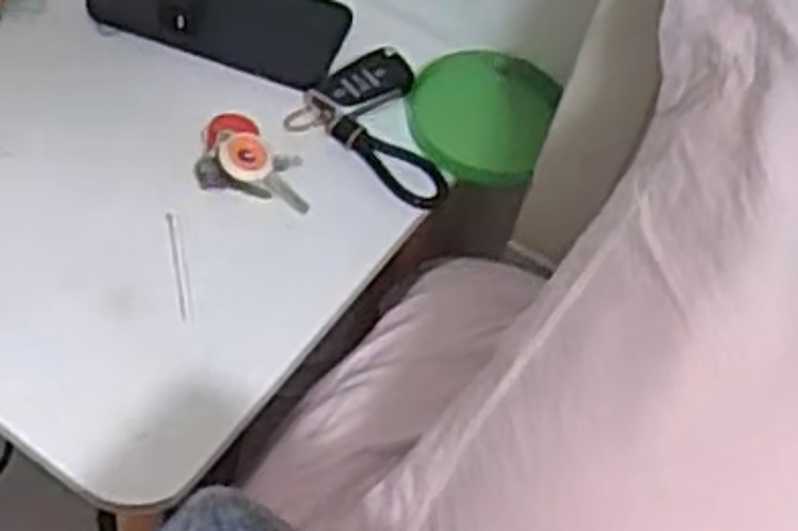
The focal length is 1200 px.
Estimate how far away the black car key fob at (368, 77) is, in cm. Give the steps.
Edge pixels: (312, 103), (410, 65)
Actual span ≈ 6.7 cm
Apparent span = sqrt((410 - 312)^2 + (103 - 65)^2) = 105 px
Distance from the camera = focal length * actual span / apparent span = 1200 * 6.7 / 105 = 76.6 cm
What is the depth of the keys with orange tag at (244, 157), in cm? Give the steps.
Edge pixels: (194, 174), (307, 203)
Actual span ≈ 7.1 cm
Apparent span = sqrt((307 - 194)^2 + (203 - 174)^2) = 117 px
Distance from the camera = focal length * actual span / apparent span = 1200 * 7.1 / 117 = 72.8 cm
